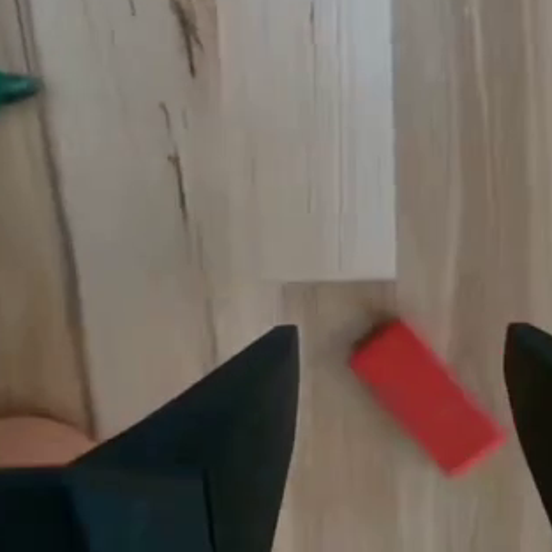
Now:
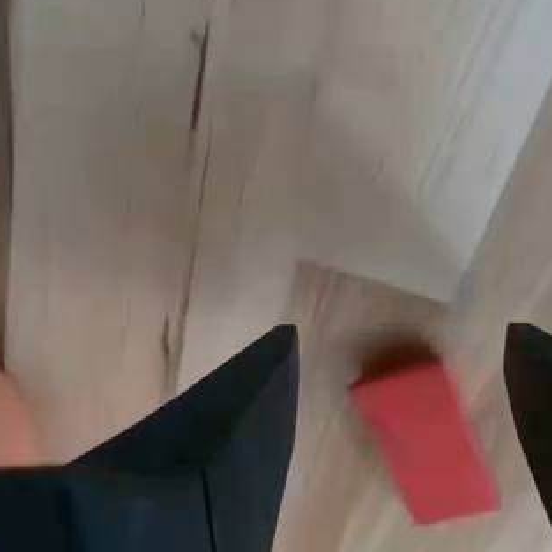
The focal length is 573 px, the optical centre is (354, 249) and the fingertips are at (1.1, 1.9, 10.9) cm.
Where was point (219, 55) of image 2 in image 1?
[189, 168]
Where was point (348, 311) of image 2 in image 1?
[327, 308]
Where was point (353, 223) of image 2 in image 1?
[307, 243]
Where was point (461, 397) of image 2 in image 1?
[431, 346]
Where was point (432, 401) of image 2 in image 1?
[410, 354]
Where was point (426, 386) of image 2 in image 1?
[401, 342]
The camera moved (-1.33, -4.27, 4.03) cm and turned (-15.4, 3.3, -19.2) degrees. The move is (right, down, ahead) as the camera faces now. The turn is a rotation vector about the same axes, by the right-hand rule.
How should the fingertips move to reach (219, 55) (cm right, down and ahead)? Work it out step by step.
Same point in image 1: (189, 168)
Lens distortion: small
With the camera's turn undone = (189, 168) rotated by (15.4, -3.3, 19.2) degrees = (203, -63)
Shift in y = -63 - 55 = -118 px
Pixels from centre = -63 - 249 = -312 px
Depth = (focal length · move down - pixels from centre · move ahead) / shift = (573 · (-4.27) - (-312) · 4.03) / (-118) = (-2446.71 - (-1257.36)) / (-118) = -1189.35 / (-118) = 10.1 cm
Right of the camera = (x - centre x) · depth / focal length = (219 - 354) · 10.1 / 573 = -2.4 cm
Down from the camera = (y - centre y) · depth / focal length = (55 - 249) · 10.1 / 573 = -3.4 cm
Offset = (right, down, depth) - fingertips = (-2.4, -3.4, 10.1) - (1.1, 1.9, 10.9) = (-3.5, -5.3, -0.8) cm
Is that point where the fingertips would close? no
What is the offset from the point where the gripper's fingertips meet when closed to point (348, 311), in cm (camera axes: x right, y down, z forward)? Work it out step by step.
Same point in image 1: (327, 308)
Lens distortion: small
With the camera's turn undone = (327, 308) rotated by (15.4, -3.3, 19.2) degrees = (302, 138)
Shift in y = 138 - 311 = -173 px
Pixels from centre = 138 - 249 = -111 px
Depth = (focal length · move down - pixels from centre · move ahead) / shift = (573 · (-4.27) - (-111) · 4.03) / (-173) = (-2446.71 - (-447.33)) / (-173) = -1999.38 / (-173) = 11.6 cm
Right of the camera = (x - centre x) · depth / focal length = (348 - 354) · 11.6 / 573 = -0.1 cm
Down from the camera = (y - centre y) · depth / focal length = (311 - 249) · 11.6 / 573 = 1.3 cm
Offset = (right, down, depth) - fingertips = (-0.1, 1.3, 11.6) - (1.1, 1.9, 10.9) = (-1.2, -0.6, 0.7) cm
Is that point where the fingertips would close? maybe
